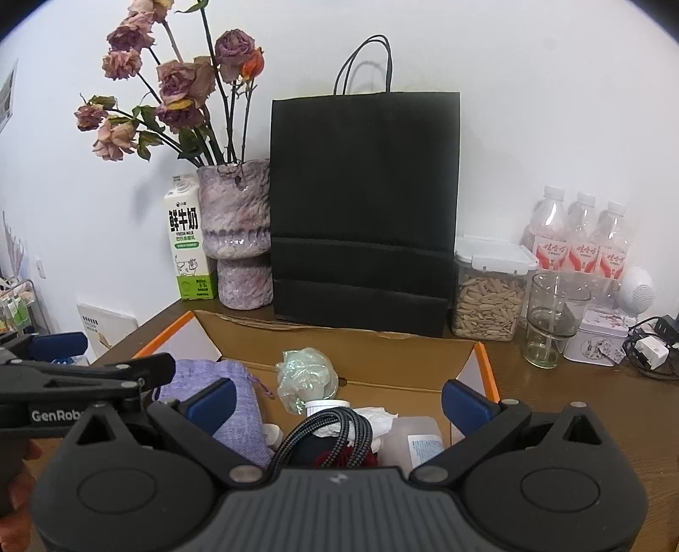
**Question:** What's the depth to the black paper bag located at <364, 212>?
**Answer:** It's 39.5 cm away.

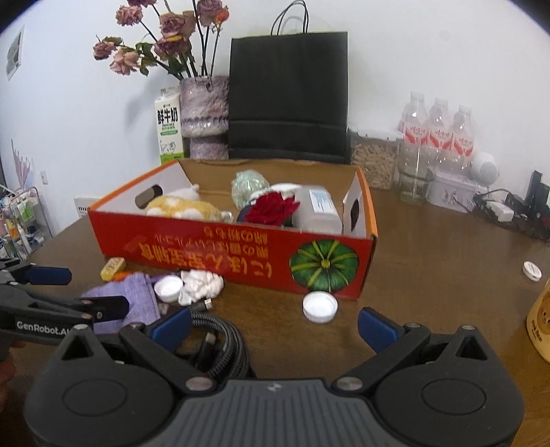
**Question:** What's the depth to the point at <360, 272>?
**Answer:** It's 21.4 cm away.

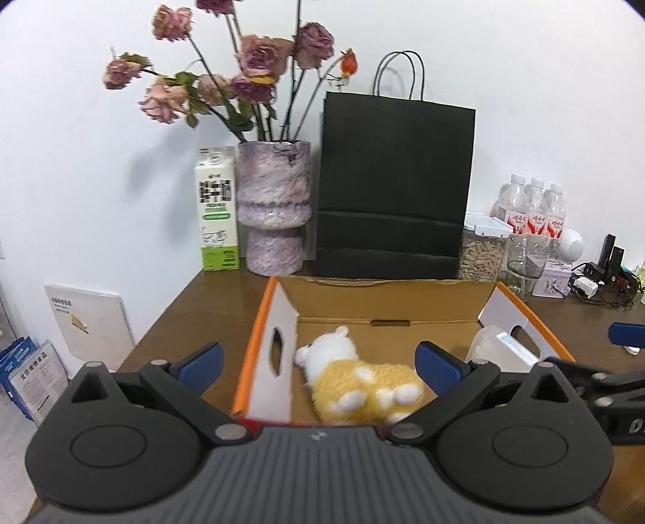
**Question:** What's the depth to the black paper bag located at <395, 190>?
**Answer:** It's 47.8 cm away.

